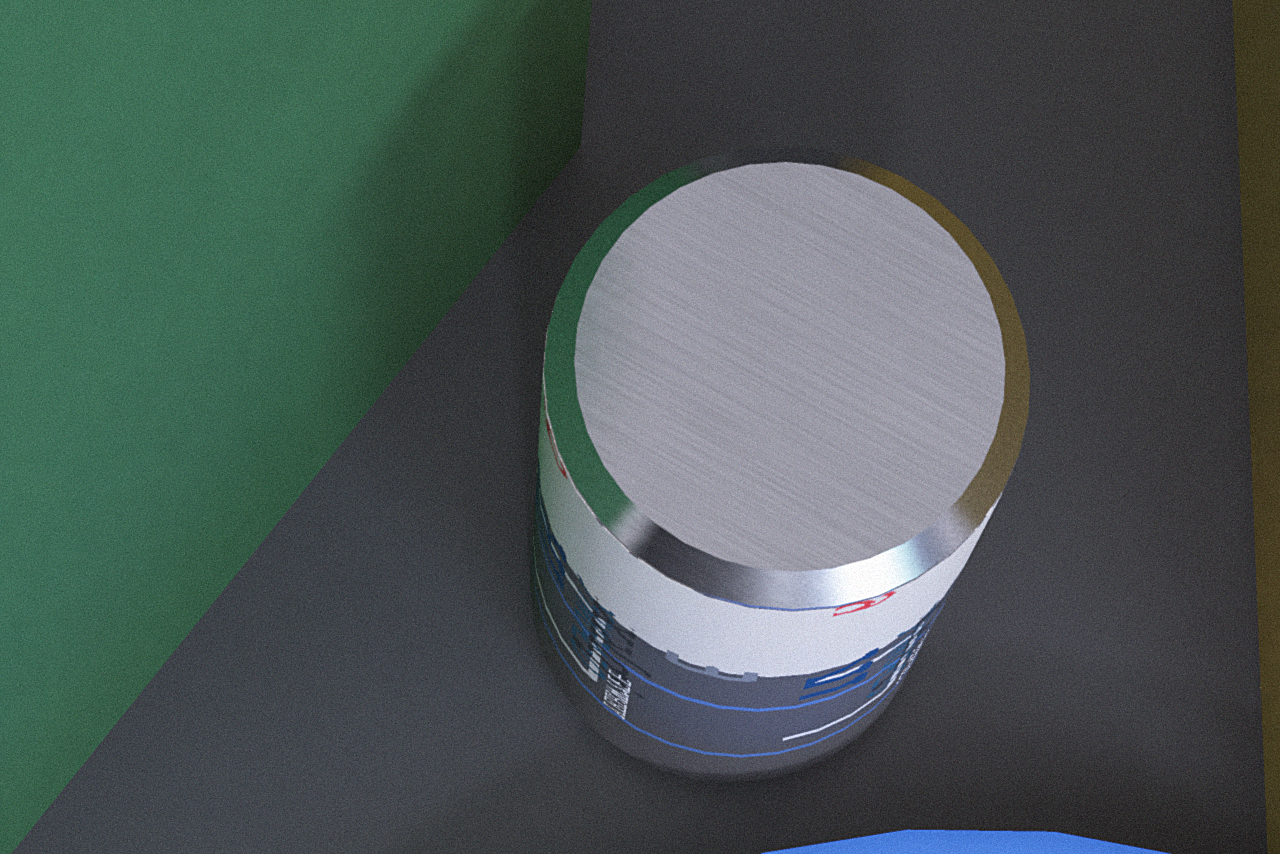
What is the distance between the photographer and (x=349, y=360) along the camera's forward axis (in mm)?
540

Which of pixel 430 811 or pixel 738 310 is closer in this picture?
pixel 738 310

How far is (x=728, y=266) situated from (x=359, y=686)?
13.6 cm

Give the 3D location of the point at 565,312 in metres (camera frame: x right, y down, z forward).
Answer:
(-0.010, -0.015, 0.453)

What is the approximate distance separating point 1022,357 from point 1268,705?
13.0 centimetres

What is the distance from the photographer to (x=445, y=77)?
0.486m

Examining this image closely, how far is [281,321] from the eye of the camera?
490 mm

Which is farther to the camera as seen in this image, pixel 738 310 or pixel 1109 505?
pixel 1109 505

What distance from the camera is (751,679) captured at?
19.00 inches

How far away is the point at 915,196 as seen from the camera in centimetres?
46.0

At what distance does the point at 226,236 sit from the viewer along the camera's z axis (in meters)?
0.441

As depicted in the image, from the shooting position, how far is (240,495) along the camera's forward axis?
1.748 feet

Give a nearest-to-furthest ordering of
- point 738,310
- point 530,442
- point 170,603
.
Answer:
point 738,310 < point 170,603 < point 530,442

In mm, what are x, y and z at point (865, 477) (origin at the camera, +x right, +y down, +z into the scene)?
(30, 7, 446)

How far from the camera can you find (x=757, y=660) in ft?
1.548

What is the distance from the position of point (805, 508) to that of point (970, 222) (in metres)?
0.156

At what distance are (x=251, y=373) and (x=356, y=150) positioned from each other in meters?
0.043

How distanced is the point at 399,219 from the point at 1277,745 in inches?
6.67

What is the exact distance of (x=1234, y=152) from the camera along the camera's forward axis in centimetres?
59.5

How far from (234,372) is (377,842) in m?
0.102

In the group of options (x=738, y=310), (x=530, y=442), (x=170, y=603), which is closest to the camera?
(x=738, y=310)

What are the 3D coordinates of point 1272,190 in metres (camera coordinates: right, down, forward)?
(0.107, -0.040, 0.568)
